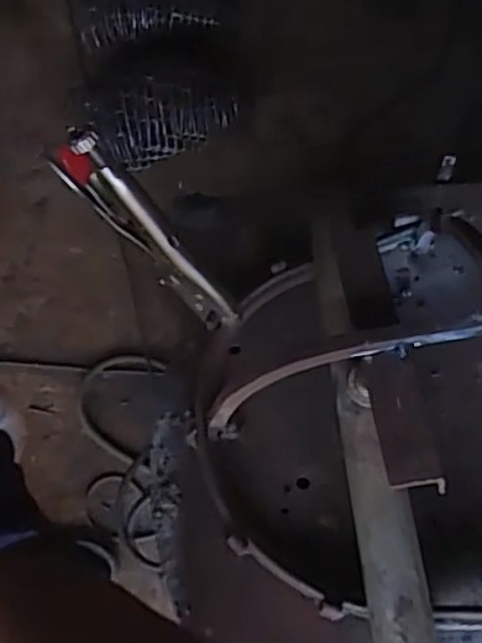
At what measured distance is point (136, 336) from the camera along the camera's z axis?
141.6cm

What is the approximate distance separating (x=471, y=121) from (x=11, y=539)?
1780 mm

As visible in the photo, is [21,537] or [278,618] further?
[278,618]

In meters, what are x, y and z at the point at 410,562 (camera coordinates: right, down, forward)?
(0.088, 0.120, 0.385)

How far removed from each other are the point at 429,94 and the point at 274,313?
57.49 inches

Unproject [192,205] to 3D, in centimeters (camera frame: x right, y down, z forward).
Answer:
(-3.8, -9.1, 53.3)

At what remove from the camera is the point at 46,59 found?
1.78 m

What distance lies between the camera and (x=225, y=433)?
45.5 cm

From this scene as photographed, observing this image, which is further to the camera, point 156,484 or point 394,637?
point 156,484

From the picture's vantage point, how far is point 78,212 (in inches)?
60.41

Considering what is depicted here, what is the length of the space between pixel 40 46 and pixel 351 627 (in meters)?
1.75

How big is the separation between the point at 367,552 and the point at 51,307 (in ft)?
3.89

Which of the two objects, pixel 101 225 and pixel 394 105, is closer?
pixel 101 225

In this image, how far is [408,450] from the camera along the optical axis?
35.4 cm

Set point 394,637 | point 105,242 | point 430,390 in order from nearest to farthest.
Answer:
1. point 394,637
2. point 430,390
3. point 105,242

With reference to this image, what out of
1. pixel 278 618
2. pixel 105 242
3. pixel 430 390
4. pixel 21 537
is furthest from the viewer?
pixel 105 242

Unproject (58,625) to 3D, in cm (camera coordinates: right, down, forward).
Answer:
(-5.1, 8.2, 21.3)

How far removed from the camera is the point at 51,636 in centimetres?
21.1

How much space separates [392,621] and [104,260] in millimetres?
1204

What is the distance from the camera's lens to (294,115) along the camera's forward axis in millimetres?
1766

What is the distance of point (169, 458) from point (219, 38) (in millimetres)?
1592

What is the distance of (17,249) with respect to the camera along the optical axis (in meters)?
1.54

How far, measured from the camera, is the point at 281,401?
1.526ft
